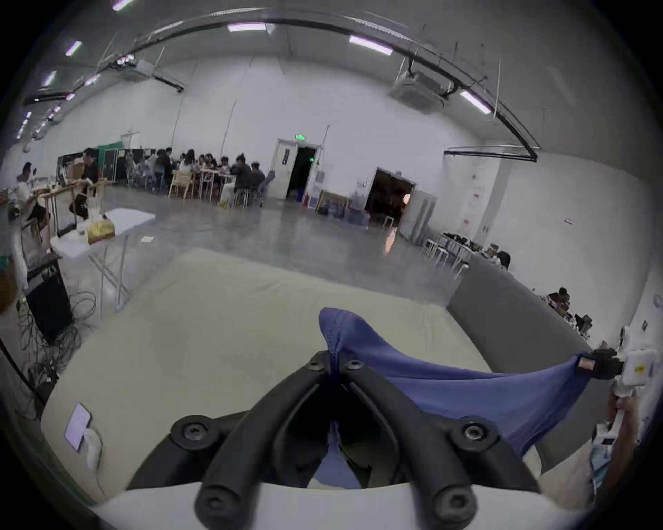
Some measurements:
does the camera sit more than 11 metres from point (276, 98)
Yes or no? no
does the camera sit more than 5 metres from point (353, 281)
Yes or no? no
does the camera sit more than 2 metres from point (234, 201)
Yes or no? yes
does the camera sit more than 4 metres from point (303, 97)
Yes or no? yes
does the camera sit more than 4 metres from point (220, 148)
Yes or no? yes
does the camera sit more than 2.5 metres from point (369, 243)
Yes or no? yes
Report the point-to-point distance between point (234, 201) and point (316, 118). 3.95 metres
